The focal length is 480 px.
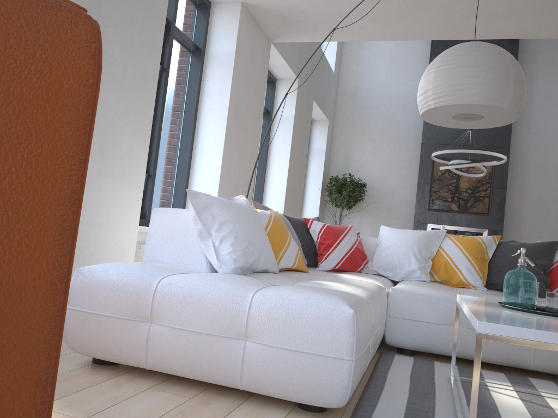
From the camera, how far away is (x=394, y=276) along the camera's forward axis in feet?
11.8

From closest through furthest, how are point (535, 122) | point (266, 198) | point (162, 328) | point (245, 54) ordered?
1. point (162, 328)
2. point (245, 54)
3. point (266, 198)
4. point (535, 122)

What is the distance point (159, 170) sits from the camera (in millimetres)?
4640

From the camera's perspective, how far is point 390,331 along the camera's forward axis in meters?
2.96

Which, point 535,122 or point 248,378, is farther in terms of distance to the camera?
point 535,122

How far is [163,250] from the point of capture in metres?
2.53

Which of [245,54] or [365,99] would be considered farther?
[365,99]

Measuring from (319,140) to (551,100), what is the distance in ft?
13.7

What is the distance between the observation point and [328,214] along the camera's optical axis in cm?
963

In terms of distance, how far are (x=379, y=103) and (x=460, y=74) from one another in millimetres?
7125

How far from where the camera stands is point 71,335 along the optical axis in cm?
204

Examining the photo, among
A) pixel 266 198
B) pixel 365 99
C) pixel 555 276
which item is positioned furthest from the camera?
pixel 365 99

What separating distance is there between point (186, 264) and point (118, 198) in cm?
110

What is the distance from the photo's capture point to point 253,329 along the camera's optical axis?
71.1 inches

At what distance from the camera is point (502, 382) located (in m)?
2.53

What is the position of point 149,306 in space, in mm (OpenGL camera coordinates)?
(-523, -392, -1946)

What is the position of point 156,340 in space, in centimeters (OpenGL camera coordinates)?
(-49, -53, -192)

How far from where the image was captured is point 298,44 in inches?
275

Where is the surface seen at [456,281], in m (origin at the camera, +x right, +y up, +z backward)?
(1.26, -0.51, -3.42)

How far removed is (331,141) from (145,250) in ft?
24.6

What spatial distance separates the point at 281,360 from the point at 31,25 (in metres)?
1.58

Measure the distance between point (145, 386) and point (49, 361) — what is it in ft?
5.44

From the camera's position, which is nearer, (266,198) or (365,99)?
(266,198)
